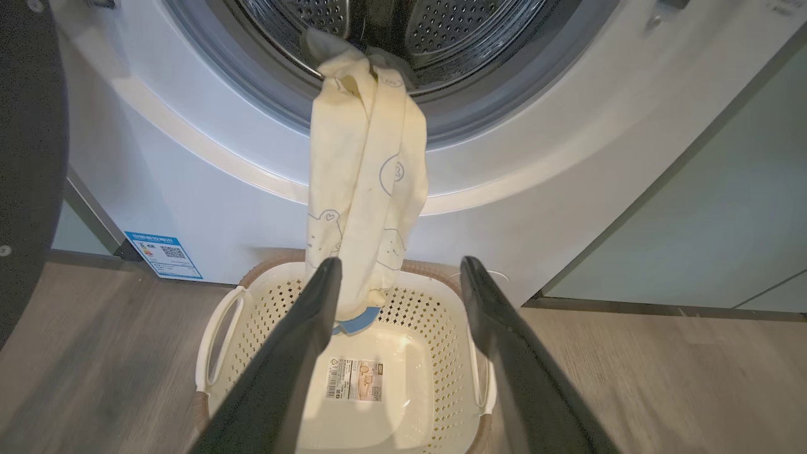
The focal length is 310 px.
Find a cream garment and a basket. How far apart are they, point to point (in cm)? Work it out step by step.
Cream garment: pixel (368, 188), depth ≈ 29.5 cm
Basket: pixel (430, 417), depth ≈ 41.9 cm
Offset across the image ≈ 30.9 cm
Depth offset = 41.9 − 29.5 = 12.4 cm
Total distance = √(offset across the image² + depth offset²) = √(30.9² + 12.4²) = 33.3 cm
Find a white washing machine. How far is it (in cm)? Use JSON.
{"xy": [567, 101], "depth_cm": 26.1}
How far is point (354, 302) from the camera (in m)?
0.38
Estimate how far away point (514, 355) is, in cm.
6.5
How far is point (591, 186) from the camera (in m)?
0.31
